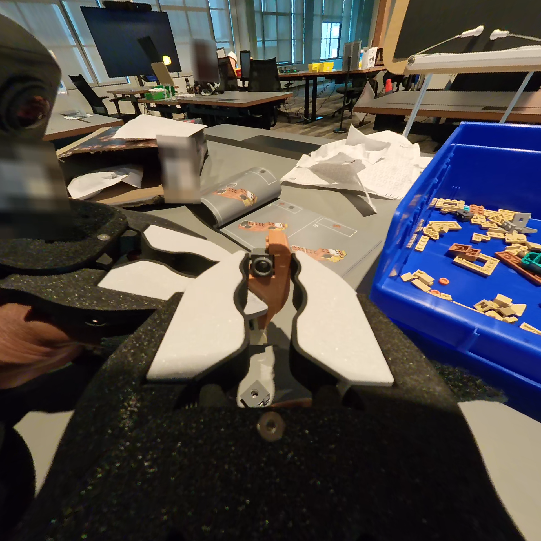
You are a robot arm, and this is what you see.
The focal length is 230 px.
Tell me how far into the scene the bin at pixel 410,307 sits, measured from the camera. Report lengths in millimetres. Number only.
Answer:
157
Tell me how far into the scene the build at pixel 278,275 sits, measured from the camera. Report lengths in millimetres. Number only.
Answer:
141
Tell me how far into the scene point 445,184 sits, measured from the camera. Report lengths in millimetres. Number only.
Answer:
329
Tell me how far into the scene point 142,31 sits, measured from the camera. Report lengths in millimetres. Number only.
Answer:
3953
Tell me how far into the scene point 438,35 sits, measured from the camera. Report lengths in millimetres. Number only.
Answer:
383
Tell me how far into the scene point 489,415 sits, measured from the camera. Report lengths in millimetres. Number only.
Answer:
146
